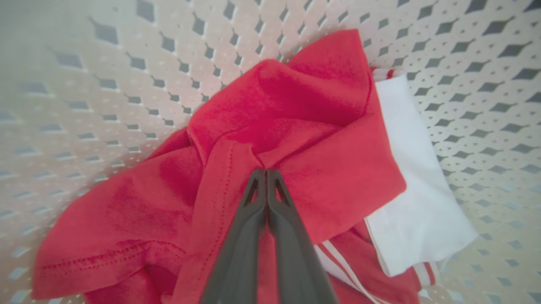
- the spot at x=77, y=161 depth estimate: 10.5 cm.
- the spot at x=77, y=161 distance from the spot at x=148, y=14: 8.9 cm.
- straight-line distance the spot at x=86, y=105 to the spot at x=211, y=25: 6.0 cm.
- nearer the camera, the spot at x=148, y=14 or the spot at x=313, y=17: The spot at x=148, y=14.
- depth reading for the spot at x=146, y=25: 6.8 cm.
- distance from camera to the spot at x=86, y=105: 8.2 cm.
